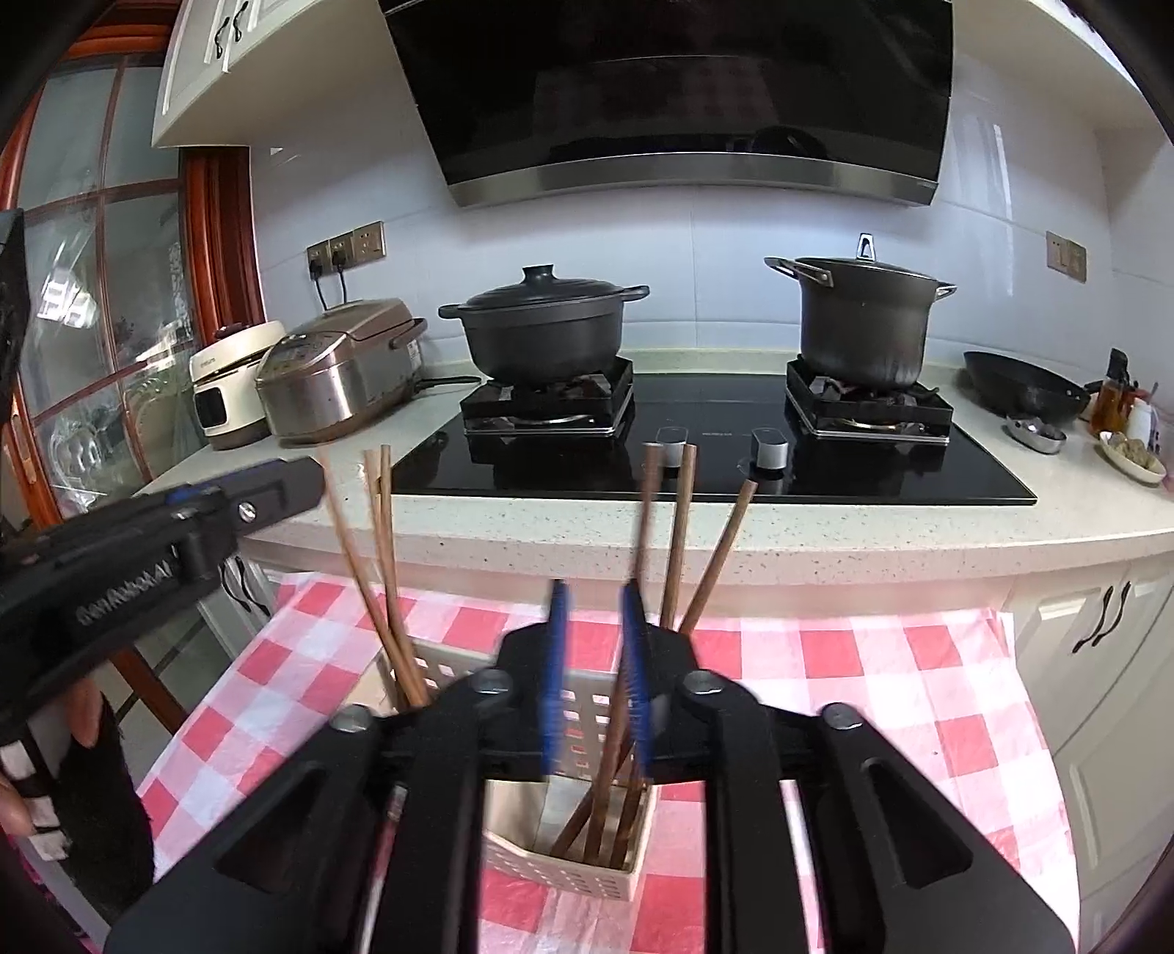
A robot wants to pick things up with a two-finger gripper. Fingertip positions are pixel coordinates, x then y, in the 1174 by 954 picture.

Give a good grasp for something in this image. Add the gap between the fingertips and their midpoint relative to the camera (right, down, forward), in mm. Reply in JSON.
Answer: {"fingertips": [[649, 525], [719, 535]], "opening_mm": 28, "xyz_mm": [36, 17, 170]}

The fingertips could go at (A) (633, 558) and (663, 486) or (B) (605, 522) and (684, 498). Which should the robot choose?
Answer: B

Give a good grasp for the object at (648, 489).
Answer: [[607, 539], [690, 502]]

